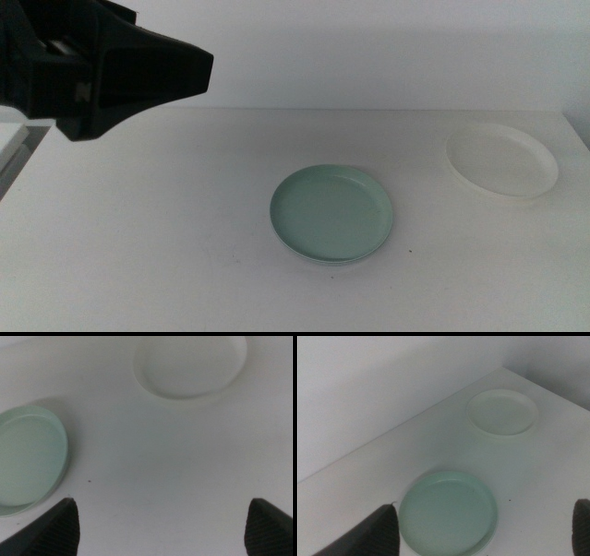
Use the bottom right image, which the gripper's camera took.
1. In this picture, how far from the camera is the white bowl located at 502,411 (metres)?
The distance from the camera to the white bowl located at 502,411 is 0.773 metres.
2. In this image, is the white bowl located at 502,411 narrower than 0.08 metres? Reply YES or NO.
NO.
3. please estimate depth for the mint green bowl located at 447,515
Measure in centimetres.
The mint green bowl located at 447,515 is at a depth of 57.1 centimetres.
